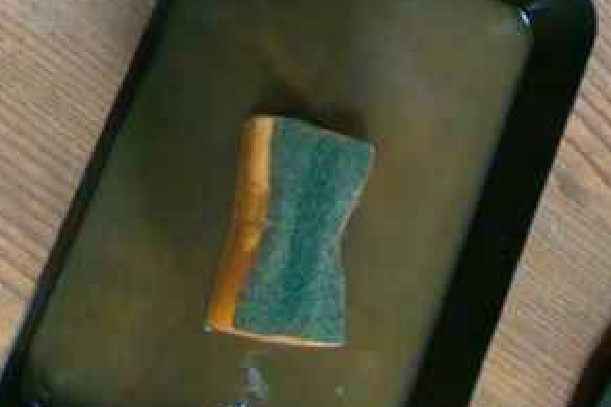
to get centred horizontally in the frame, the small black rectangular tray at (x=547, y=65) needs to go left.
camera-frame move from the small black rectangular tray at (x=547, y=65) to the green-and-orange sponge at (x=291, y=231): 126 mm left, 78 mm down and 45 mm back
